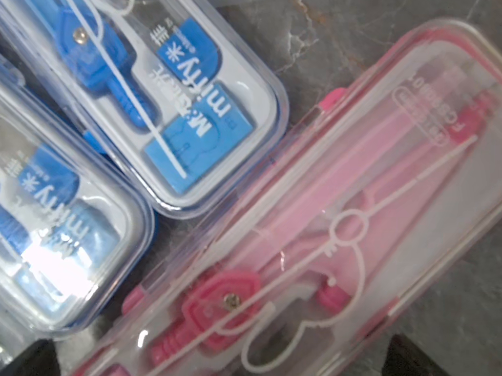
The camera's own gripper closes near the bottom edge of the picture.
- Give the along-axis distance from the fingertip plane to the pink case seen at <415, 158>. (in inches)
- About 0.7 inches.
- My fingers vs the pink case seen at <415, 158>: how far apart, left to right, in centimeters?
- For the pink case seen at <415, 158>: 5.3 centimeters to the right.
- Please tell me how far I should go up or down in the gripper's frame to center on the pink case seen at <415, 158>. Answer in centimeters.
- The TCP, moving up or down in gripper coordinates to center on the pink case seen at <415, 158>, needs to go 5.2 centimeters up.
